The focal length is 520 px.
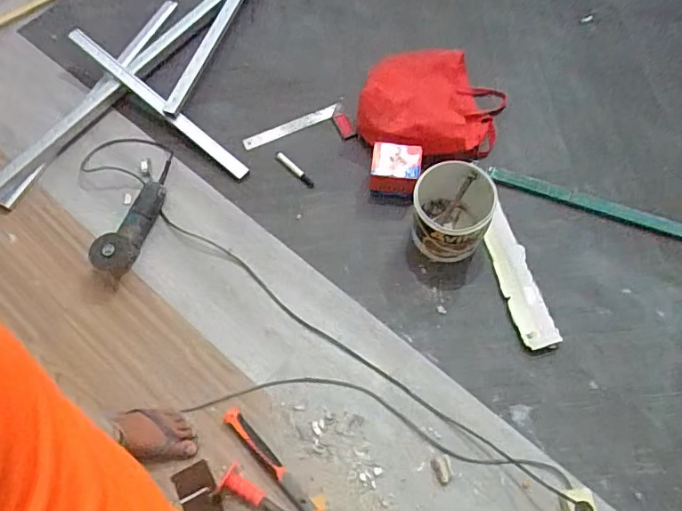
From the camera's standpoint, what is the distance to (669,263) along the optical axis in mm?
1240

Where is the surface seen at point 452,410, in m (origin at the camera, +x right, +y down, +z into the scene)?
(0.245, 0.340, 1.144)

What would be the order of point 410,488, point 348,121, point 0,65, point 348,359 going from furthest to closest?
point 0,65
point 348,121
point 348,359
point 410,488

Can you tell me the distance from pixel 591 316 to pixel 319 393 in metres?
0.66

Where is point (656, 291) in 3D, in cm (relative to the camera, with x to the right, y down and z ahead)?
(73.7, 8.4, 121.9)

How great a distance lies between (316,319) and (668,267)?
842 mm

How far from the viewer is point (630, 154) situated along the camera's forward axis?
1313 mm

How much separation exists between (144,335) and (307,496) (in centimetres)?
53.1

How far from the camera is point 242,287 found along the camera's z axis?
50.95 inches

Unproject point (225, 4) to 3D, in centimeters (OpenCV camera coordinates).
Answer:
(-33.7, -73.4, 152.9)

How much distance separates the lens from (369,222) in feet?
4.35

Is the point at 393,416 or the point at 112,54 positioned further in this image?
the point at 112,54

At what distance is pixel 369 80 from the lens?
1.28 meters

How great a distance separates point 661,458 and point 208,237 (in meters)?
1.13

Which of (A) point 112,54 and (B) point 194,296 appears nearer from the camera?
(B) point 194,296

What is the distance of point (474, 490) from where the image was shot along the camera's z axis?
42.49 inches

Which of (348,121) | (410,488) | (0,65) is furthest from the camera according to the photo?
(0,65)

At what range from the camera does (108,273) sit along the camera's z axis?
50.15 inches

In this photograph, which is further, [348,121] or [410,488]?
[348,121]

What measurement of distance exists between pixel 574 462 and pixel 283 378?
2.124 feet

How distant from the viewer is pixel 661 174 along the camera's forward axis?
50.61 inches

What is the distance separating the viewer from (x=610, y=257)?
1.26 meters

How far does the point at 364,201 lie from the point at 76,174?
77.9cm
